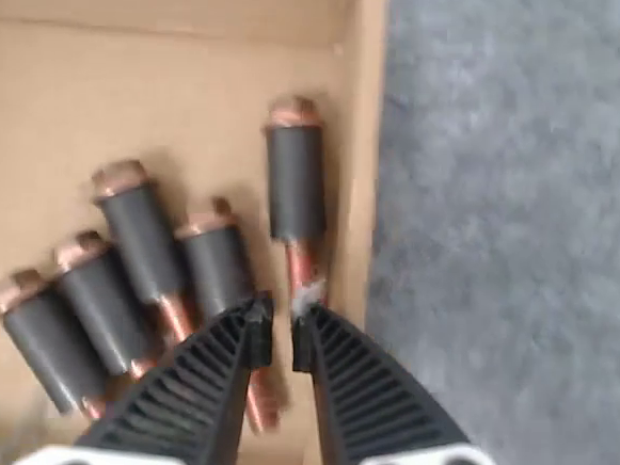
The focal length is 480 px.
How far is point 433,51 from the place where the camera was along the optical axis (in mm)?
199

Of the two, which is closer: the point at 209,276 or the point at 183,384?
the point at 183,384

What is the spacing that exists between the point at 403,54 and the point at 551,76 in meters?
0.061

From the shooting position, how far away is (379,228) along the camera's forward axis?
0.189 m

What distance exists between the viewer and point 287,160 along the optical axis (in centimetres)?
17.0

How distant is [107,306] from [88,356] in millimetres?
18

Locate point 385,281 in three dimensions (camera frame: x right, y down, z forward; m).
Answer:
(0.030, 0.019, 0.187)

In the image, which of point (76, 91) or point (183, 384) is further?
point (76, 91)

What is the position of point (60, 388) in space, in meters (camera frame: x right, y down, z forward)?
(-0.082, 0.051, 0.160)

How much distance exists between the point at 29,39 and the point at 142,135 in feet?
0.202

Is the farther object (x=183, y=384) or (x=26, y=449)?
(x=26, y=449)

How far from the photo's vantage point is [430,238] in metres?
0.189

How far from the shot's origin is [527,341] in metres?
0.184

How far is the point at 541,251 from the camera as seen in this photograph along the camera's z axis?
0.615 ft

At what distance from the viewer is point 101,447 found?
80 mm

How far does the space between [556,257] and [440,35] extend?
0.102 meters

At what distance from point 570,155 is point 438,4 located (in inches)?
3.29

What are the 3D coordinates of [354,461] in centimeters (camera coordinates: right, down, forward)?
(0.7, 3.8, 8.0)

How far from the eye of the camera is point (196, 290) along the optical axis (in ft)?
0.557

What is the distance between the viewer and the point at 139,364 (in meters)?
0.166
